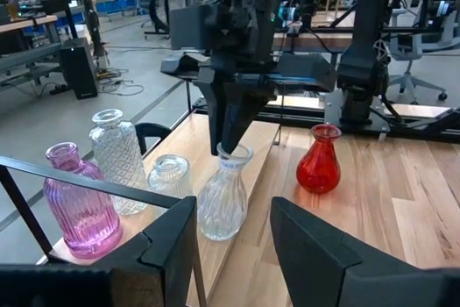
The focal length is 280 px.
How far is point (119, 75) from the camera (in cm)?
392.8
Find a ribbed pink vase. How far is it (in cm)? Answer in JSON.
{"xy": [86, 216], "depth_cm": 30.2}
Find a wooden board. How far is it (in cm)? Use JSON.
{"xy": [187, 141], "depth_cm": 53.6}
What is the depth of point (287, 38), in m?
1.531
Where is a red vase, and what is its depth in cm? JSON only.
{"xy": [318, 171], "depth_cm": 44.1}
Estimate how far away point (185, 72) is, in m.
0.322
